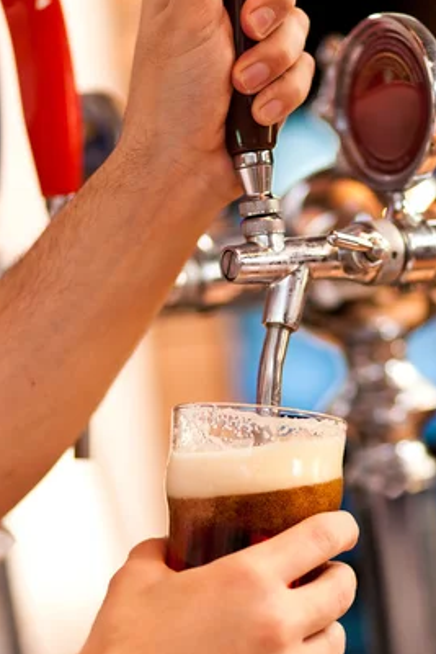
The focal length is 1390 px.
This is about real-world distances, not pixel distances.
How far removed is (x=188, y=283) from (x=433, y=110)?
0.27 meters

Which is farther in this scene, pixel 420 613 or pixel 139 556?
pixel 420 613

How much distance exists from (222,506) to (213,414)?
42mm

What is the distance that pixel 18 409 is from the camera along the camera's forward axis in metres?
0.91

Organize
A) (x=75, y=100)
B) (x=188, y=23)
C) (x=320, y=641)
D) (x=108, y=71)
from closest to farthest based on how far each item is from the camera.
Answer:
(x=320, y=641) → (x=188, y=23) → (x=75, y=100) → (x=108, y=71)

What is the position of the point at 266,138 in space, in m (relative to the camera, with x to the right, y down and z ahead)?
(0.03, -0.10, 0.74)

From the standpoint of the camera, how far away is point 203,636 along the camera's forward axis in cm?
60

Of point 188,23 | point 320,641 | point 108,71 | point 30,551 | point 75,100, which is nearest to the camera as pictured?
point 320,641

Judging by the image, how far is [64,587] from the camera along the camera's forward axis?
1173 mm

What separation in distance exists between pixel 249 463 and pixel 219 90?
0.84ft

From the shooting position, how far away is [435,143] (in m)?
0.77

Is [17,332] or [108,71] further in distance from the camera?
[108,71]

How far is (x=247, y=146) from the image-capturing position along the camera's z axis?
742 mm

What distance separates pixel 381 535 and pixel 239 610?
0.33m

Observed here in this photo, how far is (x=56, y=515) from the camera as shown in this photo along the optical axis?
121 centimetres

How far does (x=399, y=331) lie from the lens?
3.11ft

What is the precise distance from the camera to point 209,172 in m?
0.84

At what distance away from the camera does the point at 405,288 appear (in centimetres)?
81

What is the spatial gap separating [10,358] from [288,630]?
1.20 ft

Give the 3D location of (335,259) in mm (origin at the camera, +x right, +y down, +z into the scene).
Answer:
(60, -35, 710)

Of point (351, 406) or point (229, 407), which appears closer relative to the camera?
point (229, 407)

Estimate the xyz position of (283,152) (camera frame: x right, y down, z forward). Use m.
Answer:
(0.21, -0.54, 4.37)

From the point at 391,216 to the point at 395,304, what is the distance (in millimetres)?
144
